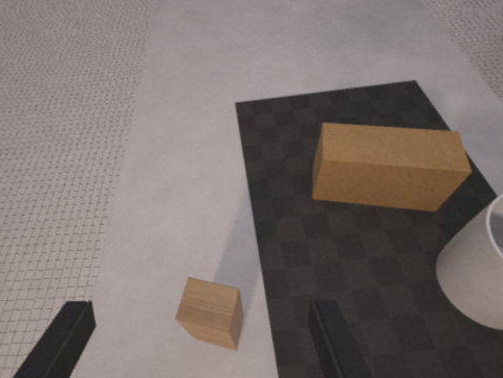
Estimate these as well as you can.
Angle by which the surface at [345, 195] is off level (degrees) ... 90
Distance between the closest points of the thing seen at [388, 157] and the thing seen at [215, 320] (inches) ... 7.0
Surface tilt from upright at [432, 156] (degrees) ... 90
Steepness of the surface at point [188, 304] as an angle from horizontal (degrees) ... 0
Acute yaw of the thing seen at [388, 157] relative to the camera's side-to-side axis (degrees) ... 8
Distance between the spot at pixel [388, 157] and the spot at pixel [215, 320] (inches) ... 10.1
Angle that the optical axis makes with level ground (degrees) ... 56
